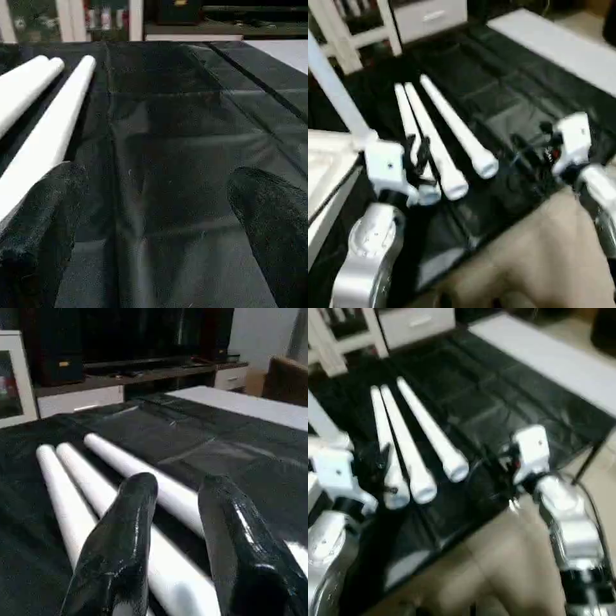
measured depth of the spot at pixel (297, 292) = 0.066 meters
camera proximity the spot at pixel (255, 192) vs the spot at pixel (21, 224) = the spot at pixel (21, 224)
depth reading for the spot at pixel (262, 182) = 0.084 meters
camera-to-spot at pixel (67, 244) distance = 0.077 meters
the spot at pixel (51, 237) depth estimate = 0.065 meters
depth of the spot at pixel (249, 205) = 0.089 meters
